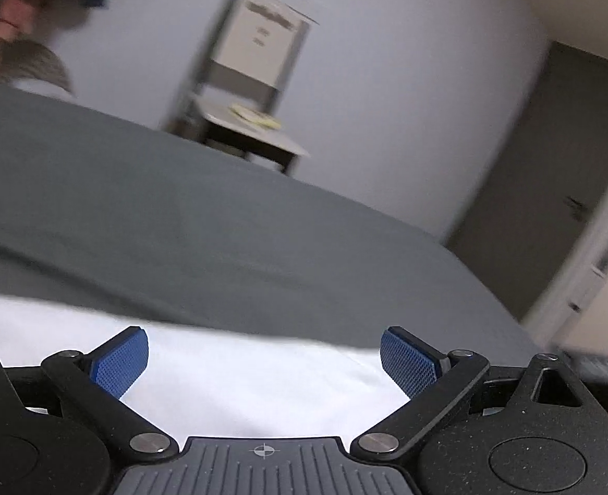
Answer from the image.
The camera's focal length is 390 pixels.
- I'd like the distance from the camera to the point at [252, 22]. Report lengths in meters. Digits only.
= 1.501
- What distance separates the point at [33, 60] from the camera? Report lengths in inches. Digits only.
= 47.2
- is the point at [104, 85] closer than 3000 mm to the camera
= yes
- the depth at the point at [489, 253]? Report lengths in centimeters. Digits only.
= 257.6
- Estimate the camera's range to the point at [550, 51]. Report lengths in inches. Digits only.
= 91.6
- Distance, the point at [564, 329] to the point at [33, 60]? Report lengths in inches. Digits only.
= 122.9
